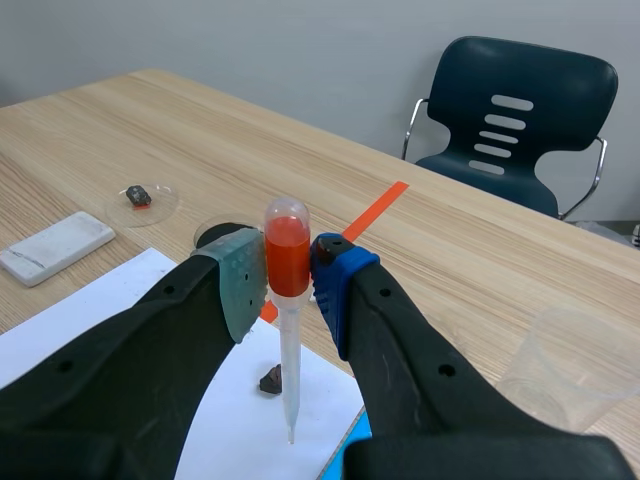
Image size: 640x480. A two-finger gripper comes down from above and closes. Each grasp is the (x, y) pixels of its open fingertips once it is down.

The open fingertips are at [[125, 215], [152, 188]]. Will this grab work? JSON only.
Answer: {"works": true}

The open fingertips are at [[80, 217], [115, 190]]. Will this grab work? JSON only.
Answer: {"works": false, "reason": "misses"}

